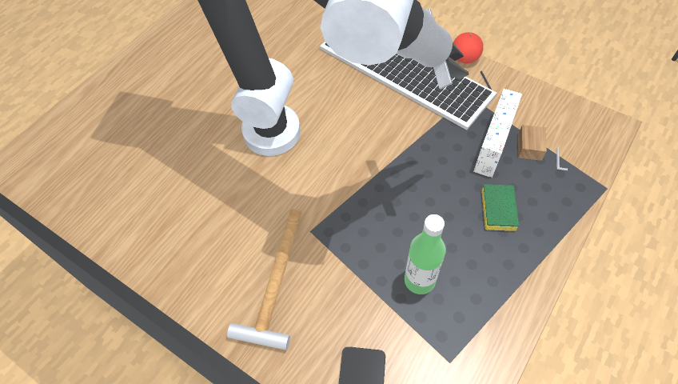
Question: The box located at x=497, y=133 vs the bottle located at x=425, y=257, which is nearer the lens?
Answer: bottle

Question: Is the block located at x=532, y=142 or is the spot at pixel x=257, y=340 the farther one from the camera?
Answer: block located at x=532, y=142

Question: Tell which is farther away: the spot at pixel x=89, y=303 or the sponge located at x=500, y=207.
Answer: spot at pixel x=89, y=303

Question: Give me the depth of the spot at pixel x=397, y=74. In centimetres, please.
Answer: 127.0

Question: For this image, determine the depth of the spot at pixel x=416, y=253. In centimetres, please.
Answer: 87.4

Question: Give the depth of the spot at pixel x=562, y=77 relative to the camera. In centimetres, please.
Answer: 213.8

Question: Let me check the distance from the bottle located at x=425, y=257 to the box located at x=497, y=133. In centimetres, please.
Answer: 35.7

